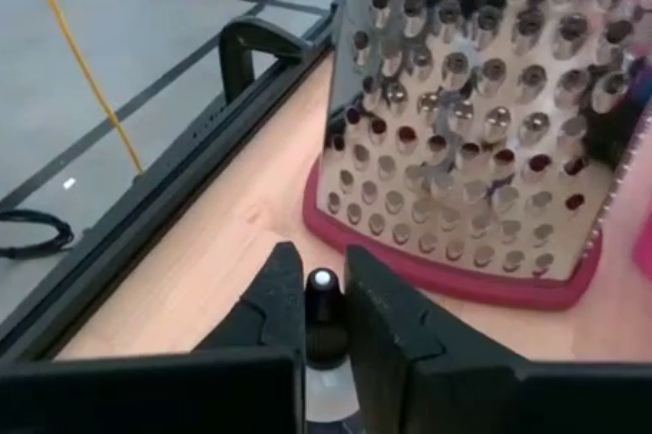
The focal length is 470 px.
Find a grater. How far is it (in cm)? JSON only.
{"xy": [510, 16], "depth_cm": 14.9}
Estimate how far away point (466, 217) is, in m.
0.201
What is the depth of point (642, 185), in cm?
26.8
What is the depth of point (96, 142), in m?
1.652
